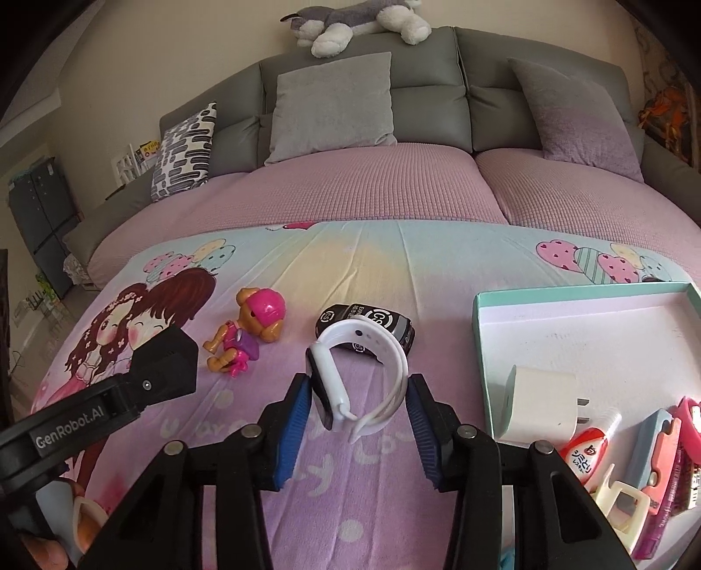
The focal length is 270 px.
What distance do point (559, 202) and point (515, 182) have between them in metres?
0.121

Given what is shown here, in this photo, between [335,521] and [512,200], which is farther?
[512,200]

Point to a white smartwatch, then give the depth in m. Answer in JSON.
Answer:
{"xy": [329, 382], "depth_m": 0.108}

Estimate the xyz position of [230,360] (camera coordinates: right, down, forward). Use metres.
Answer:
(-0.094, 0.038, 0.185)

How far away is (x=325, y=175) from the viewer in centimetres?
50.8

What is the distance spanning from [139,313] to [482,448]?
39.0 centimetres

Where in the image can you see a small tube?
[587, 447]

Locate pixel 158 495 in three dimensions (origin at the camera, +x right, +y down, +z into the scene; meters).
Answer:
(-0.054, 0.051, 0.046)

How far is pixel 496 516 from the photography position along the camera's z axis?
0.133ft

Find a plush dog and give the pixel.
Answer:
[350,22]

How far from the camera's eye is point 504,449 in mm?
69

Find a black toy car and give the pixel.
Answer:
(373, 322)

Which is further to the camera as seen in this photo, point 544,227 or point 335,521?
point 544,227

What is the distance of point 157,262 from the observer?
37.0cm

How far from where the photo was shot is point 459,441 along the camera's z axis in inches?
2.77

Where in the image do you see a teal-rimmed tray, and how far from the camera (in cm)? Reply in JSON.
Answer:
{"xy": [582, 292], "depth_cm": 15.1}

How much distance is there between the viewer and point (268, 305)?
20.0cm

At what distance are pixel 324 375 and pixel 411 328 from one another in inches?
3.57

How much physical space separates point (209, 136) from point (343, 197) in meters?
0.871

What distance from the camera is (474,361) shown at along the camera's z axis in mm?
168

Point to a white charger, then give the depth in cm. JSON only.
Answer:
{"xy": [541, 403], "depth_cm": 11.1}

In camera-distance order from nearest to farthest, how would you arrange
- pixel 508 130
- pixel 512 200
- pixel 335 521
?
pixel 335 521, pixel 512 200, pixel 508 130

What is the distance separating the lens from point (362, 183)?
17.29 inches
